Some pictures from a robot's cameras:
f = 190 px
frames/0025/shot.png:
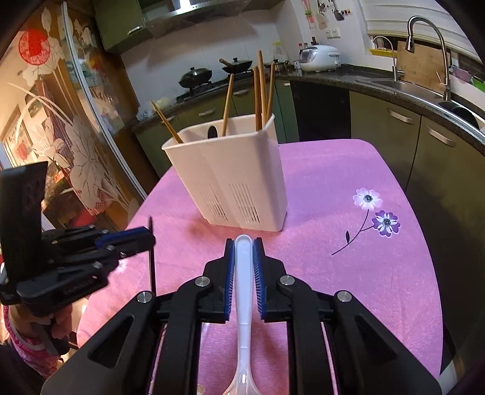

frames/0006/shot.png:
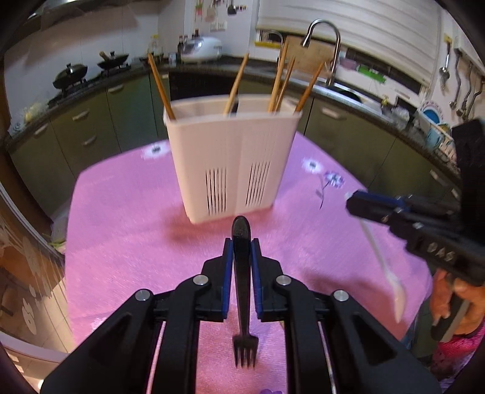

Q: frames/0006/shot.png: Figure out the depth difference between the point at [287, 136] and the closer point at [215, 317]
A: 12.8cm
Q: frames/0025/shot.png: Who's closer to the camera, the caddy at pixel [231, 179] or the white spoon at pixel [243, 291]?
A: the white spoon
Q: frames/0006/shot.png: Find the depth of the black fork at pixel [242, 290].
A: 11.6cm
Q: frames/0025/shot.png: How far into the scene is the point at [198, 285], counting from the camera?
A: 7.6cm
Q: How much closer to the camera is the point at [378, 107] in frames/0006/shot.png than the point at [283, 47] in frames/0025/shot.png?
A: 76.5cm
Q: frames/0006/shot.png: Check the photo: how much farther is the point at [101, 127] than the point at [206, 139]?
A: 88.2cm
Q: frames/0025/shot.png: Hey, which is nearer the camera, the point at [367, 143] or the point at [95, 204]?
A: the point at [367, 143]
